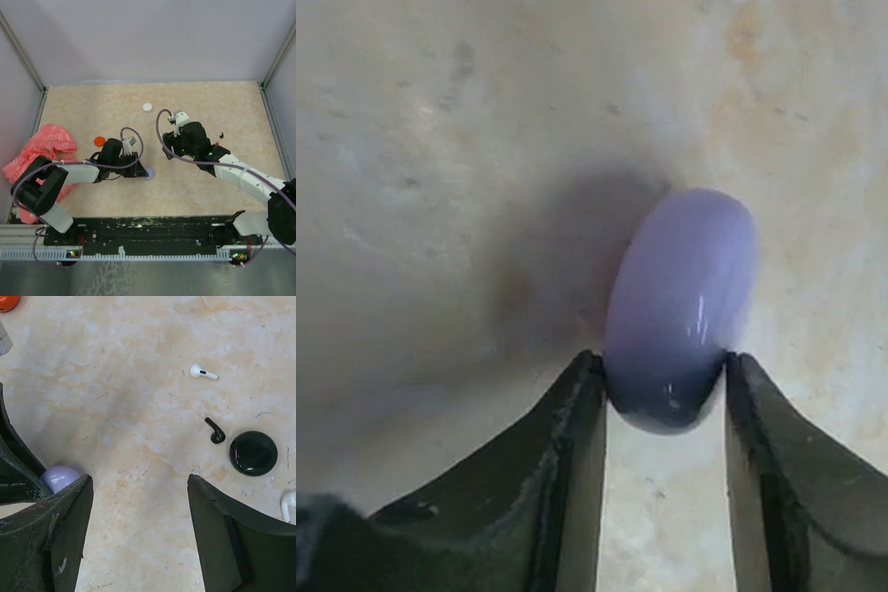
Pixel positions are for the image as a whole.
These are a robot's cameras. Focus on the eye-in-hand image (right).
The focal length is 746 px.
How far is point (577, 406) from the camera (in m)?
0.117
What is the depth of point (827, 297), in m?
0.216
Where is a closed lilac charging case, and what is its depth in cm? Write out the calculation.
Pixel: (679, 309)
Endpoints: (647, 431), (708, 189)
Span in pixels = √((708 - 647)² + (431 - 189)²) = 250 px
Physical span ≈ 4.8 cm
Distance from the camera = focal length · physical span / span in pixels = 746 · 4.8 / 250 = 14.3 cm
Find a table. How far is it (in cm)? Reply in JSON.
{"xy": [330, 48], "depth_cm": 11.2}
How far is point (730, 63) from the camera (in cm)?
17.0
